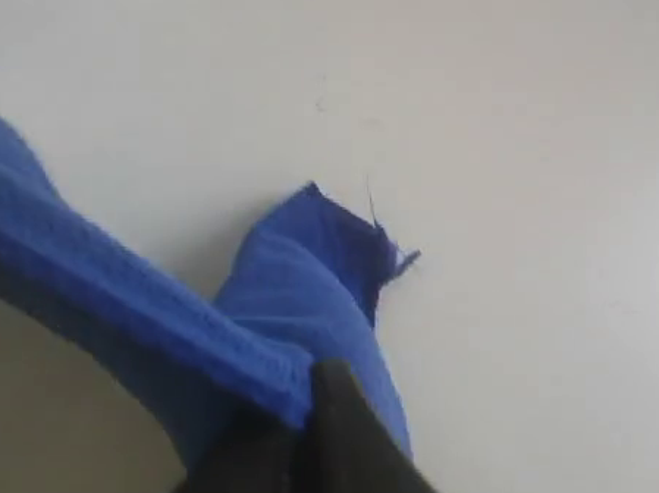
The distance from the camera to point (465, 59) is 43cm.
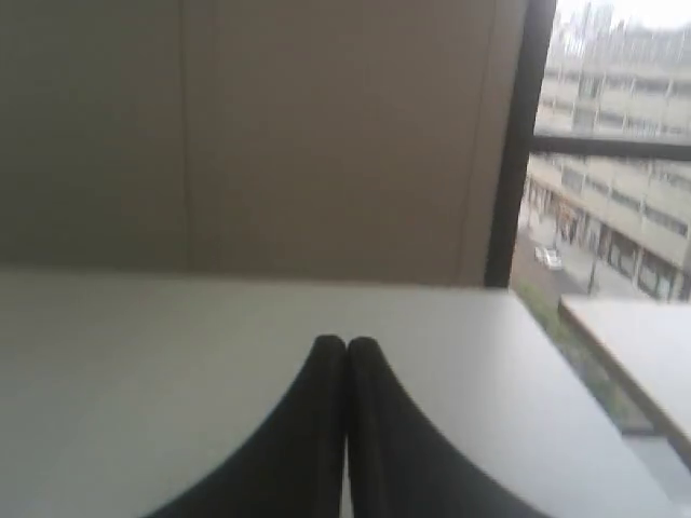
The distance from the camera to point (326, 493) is 6cm.
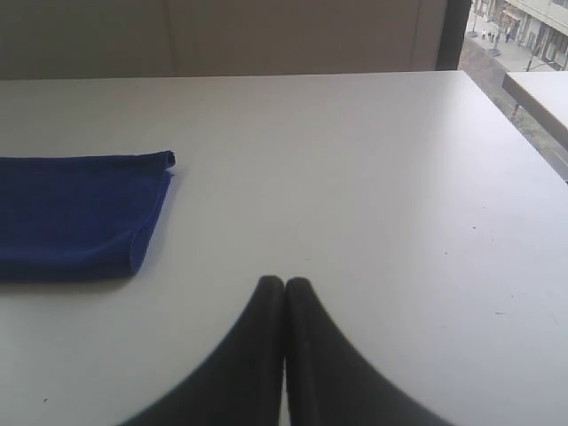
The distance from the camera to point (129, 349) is 29cm.
